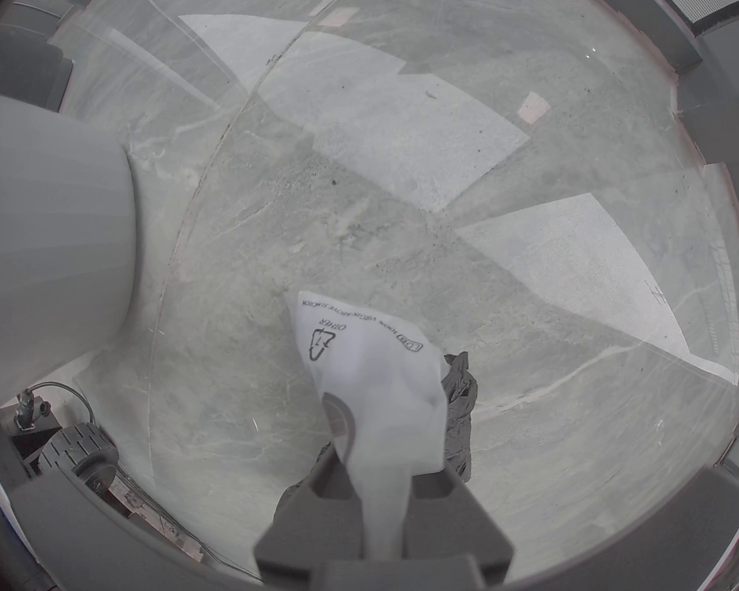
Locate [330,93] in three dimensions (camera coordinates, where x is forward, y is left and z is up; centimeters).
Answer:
(12.0, 2.6, 13.1)

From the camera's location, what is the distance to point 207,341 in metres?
0.15

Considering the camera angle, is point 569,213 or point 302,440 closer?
point 569,213

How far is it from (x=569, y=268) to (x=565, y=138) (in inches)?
3.37

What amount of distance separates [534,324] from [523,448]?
3.86 inches

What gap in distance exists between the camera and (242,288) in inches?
5.60

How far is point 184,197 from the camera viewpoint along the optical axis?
0.433 feet

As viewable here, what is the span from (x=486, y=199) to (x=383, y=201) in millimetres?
62

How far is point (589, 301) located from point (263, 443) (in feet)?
0.84

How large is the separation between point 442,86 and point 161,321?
0.26m

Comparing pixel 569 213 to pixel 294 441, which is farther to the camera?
pixel 294 441

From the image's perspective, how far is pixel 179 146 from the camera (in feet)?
0.40

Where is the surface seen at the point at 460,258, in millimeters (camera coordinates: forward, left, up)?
(129, -53, 21)

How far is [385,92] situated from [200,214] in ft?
0.49

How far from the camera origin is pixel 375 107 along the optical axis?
0.400 ft

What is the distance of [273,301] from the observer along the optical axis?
0.14m

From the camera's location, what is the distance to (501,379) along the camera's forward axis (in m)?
0.13

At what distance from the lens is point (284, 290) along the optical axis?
140mm

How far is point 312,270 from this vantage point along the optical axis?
0.14 m

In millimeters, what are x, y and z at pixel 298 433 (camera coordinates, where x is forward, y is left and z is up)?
(152, 51, -99)
